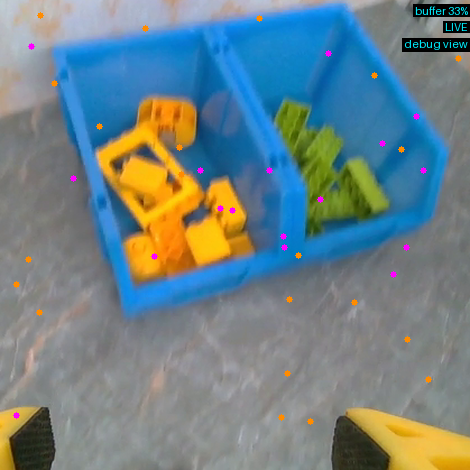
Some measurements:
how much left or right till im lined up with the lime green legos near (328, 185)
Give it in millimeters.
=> Right by 138 millimeters
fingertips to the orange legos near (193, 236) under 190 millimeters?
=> No
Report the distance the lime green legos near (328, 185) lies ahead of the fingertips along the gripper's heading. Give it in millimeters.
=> Approx. 377 millimeters
